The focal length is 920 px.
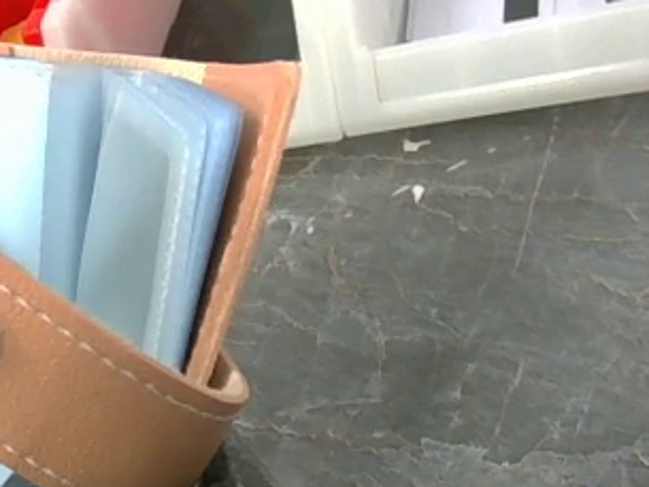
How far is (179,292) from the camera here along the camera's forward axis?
0.118m

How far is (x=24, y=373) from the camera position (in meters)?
0.097

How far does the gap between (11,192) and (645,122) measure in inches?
9.57

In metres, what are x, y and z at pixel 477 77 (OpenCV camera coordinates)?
(0.050, -0.056, 0.335)

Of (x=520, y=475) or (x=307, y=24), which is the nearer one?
(x=520, y=475)

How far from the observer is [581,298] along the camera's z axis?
309mm

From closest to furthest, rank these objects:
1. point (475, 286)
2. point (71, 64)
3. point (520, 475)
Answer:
point (71, 64)
point (520, 475)
point (475, 286)

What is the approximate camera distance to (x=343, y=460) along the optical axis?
297mm

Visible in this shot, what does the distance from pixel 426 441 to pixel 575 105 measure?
14.2 centimetres

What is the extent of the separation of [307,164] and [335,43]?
0.061 metres

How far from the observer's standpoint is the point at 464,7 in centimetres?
39.7

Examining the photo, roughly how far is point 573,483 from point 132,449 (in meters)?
0.196

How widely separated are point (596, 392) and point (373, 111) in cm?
12.6

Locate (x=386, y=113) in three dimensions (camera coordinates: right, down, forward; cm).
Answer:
(2.0, -4.6, 34.6)

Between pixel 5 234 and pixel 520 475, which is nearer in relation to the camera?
pixel 5 234

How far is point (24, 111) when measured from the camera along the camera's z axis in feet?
0.553

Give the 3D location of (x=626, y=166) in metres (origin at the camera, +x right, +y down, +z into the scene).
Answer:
(0.099, -0.024, 0.336)

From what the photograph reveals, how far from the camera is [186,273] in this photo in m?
0.118

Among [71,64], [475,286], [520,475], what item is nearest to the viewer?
[71,64]

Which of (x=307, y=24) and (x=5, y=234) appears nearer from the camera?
(x=5, y=234)

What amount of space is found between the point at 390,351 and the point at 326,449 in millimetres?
41

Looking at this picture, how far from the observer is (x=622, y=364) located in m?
0.290

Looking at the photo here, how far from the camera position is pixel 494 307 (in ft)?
1.039
